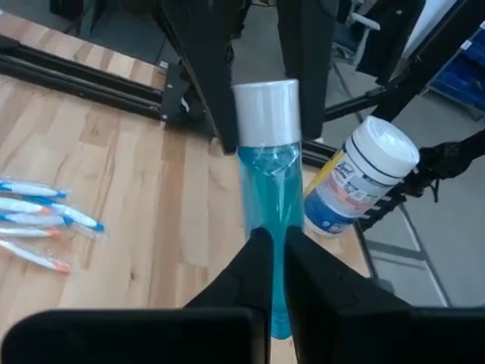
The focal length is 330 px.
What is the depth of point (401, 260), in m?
2.175
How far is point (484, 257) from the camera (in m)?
2.658
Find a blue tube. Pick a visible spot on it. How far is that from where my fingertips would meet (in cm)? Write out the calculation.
Where the fingertips would meet: at (279, 242), depth ≈ 11.0 cm
Blue tube: at (270, 163), depth ≈ 10.5 cm
Ahead = object depth - fingertip depth = 10.5 - 11.0 = -0.5 cm
Right of the fingertips ≈ -0.3 cm
Down from the fingertips ≈ -2.6 cm
Total distance = √(ahead² + right² + down²) = √((-0.5)² + (-0.3)² + (-2.6)²) = 2.7 cm
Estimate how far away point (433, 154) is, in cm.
79.1
